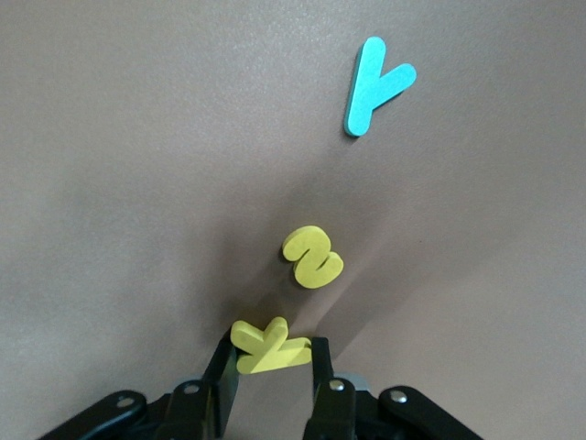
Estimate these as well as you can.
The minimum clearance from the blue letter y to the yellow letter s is 4 centimeters.
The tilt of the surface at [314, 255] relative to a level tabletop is 2 degrees.
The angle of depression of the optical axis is 76 degrees.
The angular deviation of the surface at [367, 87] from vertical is 88 degrees.
